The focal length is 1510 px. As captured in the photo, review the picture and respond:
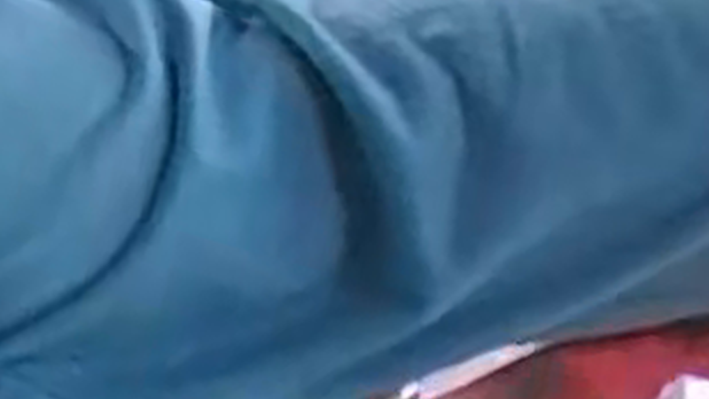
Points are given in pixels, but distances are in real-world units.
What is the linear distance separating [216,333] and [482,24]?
0.324 feet

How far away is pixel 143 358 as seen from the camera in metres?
0.341

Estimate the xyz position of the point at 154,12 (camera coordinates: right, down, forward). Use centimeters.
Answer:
(-4.4, -4.2, 33.9)

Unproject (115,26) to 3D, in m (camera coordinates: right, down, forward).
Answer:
(-0.052, -0.038, 0.335)

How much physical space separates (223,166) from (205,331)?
0.040 metres

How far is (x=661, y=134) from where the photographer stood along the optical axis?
1.162 ft

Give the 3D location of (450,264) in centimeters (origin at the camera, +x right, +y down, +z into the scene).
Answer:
(2.2, 1.5, 34.5)

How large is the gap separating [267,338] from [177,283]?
2.8 cm

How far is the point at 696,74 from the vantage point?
355mm

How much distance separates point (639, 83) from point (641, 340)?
0.767 meters

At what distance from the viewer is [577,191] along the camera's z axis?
0.353 m

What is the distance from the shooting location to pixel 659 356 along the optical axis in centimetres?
109.4

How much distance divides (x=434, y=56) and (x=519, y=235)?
48 millimetres

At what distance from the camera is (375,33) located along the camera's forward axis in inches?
14.46

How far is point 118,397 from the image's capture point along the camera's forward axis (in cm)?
34.8

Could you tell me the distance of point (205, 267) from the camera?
0.329 m

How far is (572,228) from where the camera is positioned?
0.350 metres
